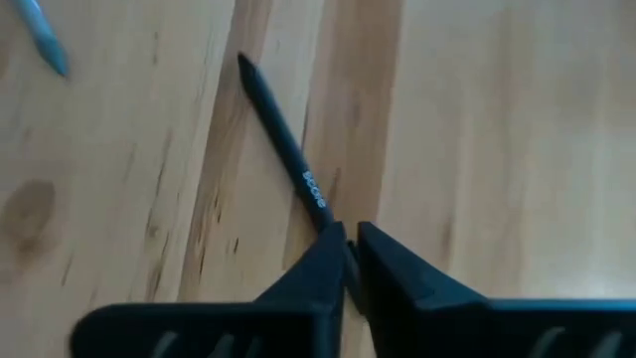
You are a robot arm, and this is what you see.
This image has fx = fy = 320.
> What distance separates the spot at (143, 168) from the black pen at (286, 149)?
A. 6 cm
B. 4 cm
A. 6 cm
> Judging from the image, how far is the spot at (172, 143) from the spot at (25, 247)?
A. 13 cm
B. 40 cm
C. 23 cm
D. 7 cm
D. 7 cm
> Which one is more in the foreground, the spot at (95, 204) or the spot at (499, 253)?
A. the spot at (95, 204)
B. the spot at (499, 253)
A. the spot at (95, 204)
